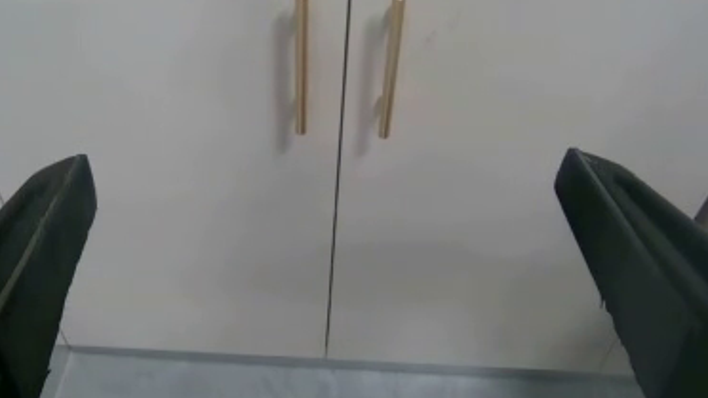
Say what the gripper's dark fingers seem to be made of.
They seem to be made of dark plastic or rubber.
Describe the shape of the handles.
The handles are long, straight, slim bars.
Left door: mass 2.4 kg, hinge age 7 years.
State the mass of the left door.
The left door has a mass of 2.4 kg.
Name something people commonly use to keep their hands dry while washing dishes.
Rubber gloves
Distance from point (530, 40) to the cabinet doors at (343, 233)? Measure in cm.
32.1cm
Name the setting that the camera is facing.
In front of a closed cupboard
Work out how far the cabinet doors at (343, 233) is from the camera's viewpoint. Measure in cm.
78.9cm
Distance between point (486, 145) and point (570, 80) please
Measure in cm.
10.6cm
